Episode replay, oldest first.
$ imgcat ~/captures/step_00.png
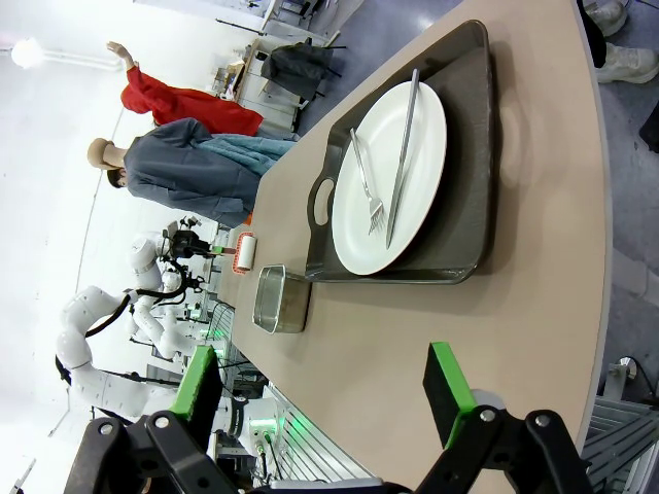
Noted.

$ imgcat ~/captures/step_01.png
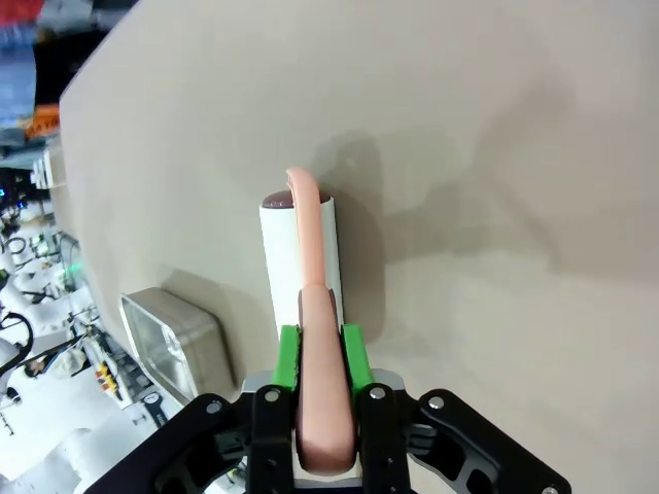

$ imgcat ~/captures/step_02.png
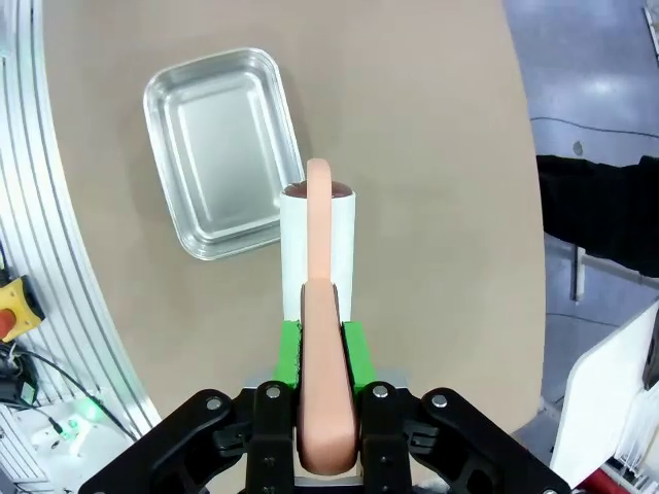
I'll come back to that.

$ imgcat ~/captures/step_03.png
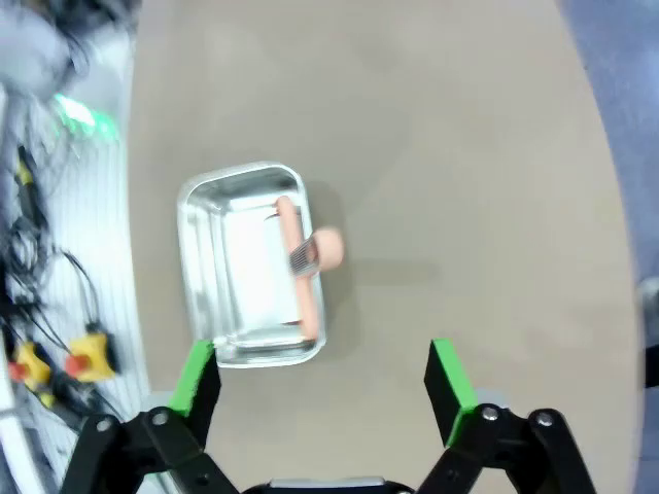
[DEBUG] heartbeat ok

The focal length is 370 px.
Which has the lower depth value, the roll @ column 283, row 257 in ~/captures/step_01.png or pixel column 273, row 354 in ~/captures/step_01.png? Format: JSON {"answer": "roll @ column 283, row 257 in ~/captures/step_01.png"}
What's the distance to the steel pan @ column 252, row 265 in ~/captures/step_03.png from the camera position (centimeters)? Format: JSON {"answer_cm": 40}
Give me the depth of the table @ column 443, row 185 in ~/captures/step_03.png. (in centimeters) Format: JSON {"answer_cm": 37}
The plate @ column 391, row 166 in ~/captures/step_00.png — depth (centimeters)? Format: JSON {"answer_cm": 47}
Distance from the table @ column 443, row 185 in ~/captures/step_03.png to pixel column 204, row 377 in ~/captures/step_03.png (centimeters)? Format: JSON {"answer_cm": 32}
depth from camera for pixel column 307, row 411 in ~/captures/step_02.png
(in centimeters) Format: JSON {"answer_cm": 11}
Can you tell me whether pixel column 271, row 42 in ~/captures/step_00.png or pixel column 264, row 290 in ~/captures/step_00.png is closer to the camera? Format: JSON {"answer": "pixel column 264, row 290 in ~/captures/step_00.png"}
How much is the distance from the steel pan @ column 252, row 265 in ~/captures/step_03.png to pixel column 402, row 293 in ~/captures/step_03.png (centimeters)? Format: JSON {"answer_cm": 16}
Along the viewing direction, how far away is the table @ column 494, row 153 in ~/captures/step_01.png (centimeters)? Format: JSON {"answer_cm": 16}
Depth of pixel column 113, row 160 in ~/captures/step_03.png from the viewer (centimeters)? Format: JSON {"answer_cm": 60}
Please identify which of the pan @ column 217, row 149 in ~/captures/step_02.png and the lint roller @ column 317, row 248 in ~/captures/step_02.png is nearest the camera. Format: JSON {"answer": "lint roller"}
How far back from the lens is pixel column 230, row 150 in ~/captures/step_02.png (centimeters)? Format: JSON {"answer_cm": 37}
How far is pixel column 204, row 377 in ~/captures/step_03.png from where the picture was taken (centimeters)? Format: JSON {"answer_cm": 12}
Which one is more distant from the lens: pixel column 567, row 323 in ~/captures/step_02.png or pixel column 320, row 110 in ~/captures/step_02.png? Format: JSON {"answer": "pixel column 567, row 323 in ~/captures/step_02.png"}
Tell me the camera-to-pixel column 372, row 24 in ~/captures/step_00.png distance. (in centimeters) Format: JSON {"answer_cm": 293}
